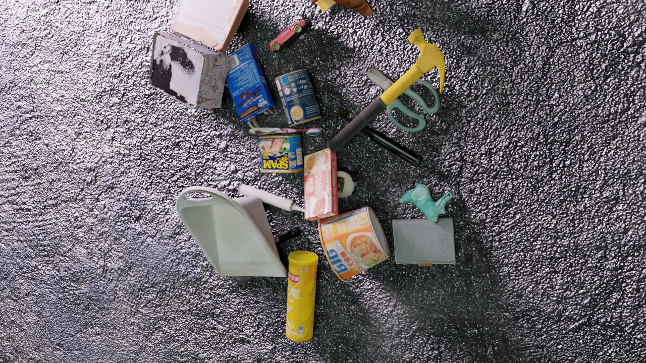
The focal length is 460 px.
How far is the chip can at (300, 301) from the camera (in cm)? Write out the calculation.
Edges: (303, 250), (300, 342)
Actual size parallel to the image plane ≈ 22.3 cm
Size in the image = √((303 − 300)² + (342 − 250)²) = 92 px
Distance = focal length × actual size ÷ size in the image = 460 × 22.3 ÷ 92 = 111.5 cm
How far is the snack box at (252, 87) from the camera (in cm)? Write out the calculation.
Edges: (235, 51), (257, 116)
Actual size parallel to the image plane ≈ 15.5 cm
Size in the image = √((257 − 235)² + (116 − 51)²) = 69 px
Distance = focal length × actual size ÷ size in the image = 460 × 15.5 ÷ 69 = 103.3 cm
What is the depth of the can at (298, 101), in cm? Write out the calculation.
Edges: (290, 72), (305, 122)
Actual size parallel to the image plane ≈ 11.5 cm
Size in the image = √((305 − 290)² + (122 − 72)²) = 52 px
Distance = focal length × actual size ÷ size in the image = 460 × 11.5 ÷ 52 = 101.7 cm
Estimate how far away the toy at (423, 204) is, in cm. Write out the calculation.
Edges: (407, 191), (445, 213)
Actual size parallel to the image plane ≈ 9.3 cm
Size in the image = √((445 − 407)² + (213 − 191)²) = 44 px
Distance = focal length × actual size ÷ size in the image = 460 × 9.3 ÷ 44 = 97.2 cm
